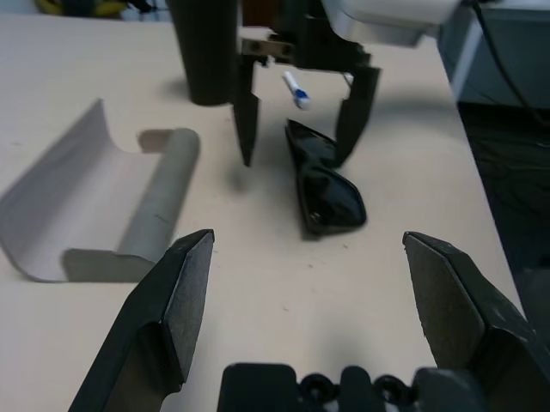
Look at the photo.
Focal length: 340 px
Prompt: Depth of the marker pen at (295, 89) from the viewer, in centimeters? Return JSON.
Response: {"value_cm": 40.6}

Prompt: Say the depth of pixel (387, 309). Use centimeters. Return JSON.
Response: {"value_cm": 18.5}

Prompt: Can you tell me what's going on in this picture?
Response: Another robot gripper reaches over a pair of dark sunglasses on a pale table, with a curled grey sheet, a dark cylinder and a marker nearby.

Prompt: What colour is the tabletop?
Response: Off-white

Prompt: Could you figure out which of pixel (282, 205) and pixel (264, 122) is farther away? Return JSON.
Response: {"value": "pixel (264, 122)"}

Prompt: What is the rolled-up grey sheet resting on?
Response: The table

